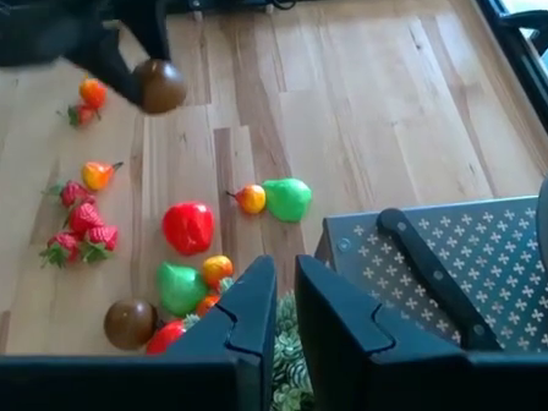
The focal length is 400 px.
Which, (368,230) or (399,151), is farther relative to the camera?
(399,151)

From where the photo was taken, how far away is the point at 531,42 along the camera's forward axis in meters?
0.549

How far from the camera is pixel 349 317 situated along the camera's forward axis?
2.76 inches

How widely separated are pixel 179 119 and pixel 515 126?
0.420m

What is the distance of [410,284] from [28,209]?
16.22 inches

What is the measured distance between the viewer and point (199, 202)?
44.8cm

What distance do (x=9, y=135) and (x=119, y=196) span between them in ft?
0.592

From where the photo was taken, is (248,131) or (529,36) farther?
(529,36)

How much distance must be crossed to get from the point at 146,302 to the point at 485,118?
458 millimetres

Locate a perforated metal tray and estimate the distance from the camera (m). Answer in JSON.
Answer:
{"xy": [520, 299], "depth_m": 0.272}

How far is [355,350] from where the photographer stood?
2.49 inches

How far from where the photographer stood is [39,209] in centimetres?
43.9

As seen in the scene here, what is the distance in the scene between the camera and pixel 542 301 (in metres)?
0.272

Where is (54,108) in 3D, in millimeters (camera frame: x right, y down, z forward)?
(-289, -128, 502)

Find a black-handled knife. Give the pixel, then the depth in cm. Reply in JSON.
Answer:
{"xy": [437, 274], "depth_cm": 26.7}

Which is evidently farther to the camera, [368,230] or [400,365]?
[368,230]

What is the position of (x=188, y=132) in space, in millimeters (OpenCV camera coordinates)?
(-107, -91, 489)

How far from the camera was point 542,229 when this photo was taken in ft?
0.680

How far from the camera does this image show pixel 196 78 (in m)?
0.528
